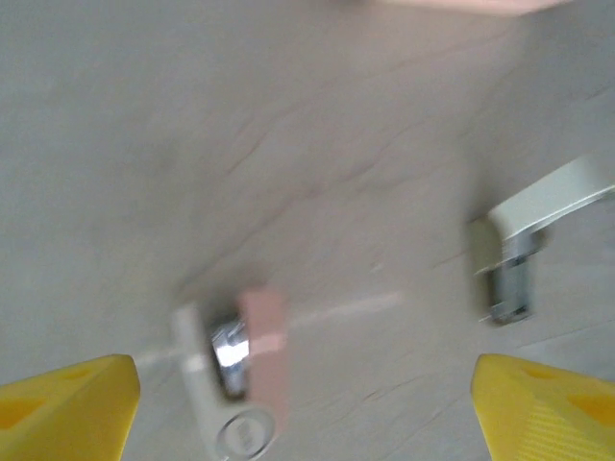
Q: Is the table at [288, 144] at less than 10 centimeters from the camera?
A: nope
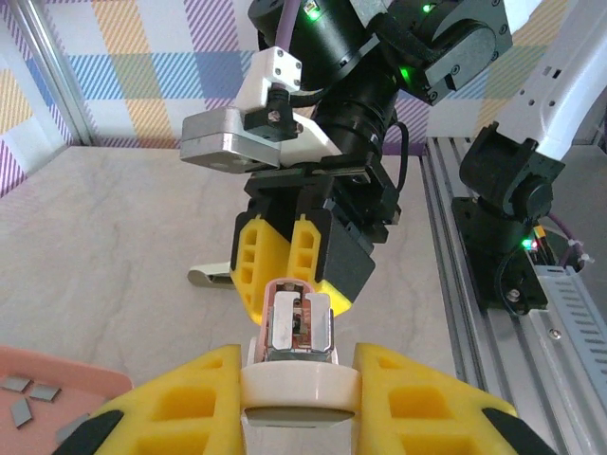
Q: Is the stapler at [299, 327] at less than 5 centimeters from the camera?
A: nope
